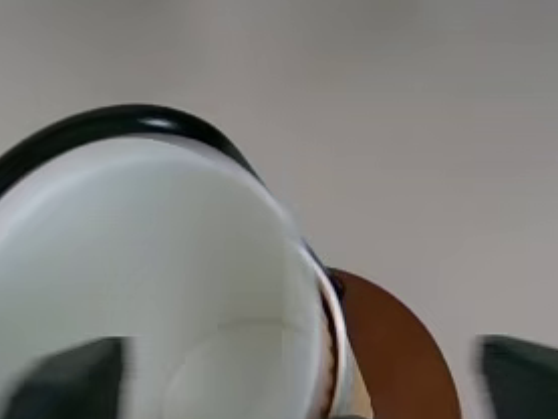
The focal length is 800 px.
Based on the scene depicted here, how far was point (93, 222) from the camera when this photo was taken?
15.5 centimetres

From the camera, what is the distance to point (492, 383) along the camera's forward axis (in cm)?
10.5

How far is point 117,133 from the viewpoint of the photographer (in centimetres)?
15.4

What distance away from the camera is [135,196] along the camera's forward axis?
0.15 m

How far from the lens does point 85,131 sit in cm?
15.4

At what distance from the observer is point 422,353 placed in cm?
23.7

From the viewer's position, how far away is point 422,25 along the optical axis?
28.3cm

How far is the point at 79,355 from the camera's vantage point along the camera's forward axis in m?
0.10

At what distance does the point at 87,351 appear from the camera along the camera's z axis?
9.8 centimetres
